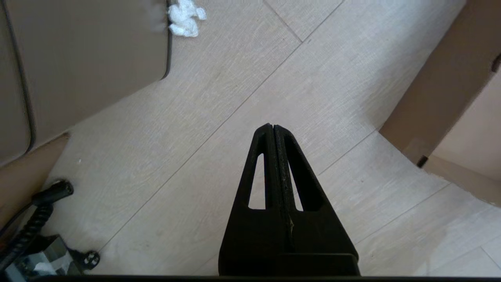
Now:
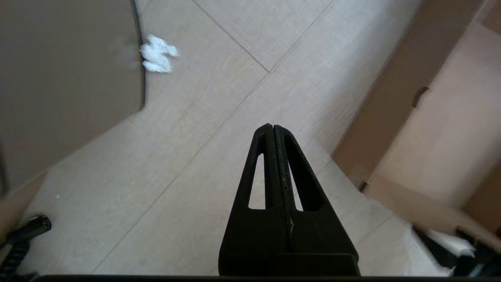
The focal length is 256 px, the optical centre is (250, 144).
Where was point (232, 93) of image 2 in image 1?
[261, 63]
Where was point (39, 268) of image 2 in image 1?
[61, 231]
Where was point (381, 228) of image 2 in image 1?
[405, 217]
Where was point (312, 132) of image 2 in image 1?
[342, 110]
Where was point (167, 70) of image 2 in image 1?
[194, 35]
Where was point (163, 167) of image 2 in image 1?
[184, 139]
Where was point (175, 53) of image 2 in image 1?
[203, 16]
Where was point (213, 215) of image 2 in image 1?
[232, 191]
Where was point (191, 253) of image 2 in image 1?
[208, 228]
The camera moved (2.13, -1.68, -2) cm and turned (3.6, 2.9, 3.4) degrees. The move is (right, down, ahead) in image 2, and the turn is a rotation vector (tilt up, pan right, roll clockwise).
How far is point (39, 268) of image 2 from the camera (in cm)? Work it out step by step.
Same point in image 1: (61, 231)
Lens distortion: small
With the camera's turn undone = (61, 231) rotated by (-3.6, -2.9, -3.4) degrees = (41, 266)
Disparity in x = 41 − 39 = 2 px, too small to triangulate
Estimated depth ≈ 56.7 cm
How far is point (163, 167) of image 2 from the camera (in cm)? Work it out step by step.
Same point in image 1: (184, 139)
Lens distortion: small
With the camera's turn undone = (184, 139) rotated by (-3.6, -2.9, -3.4) degrees = (170, 160)
Disparity in x = 170 − 163 = 7 px, too small to triangulate
Estimated depth ≈ 49.1 cm
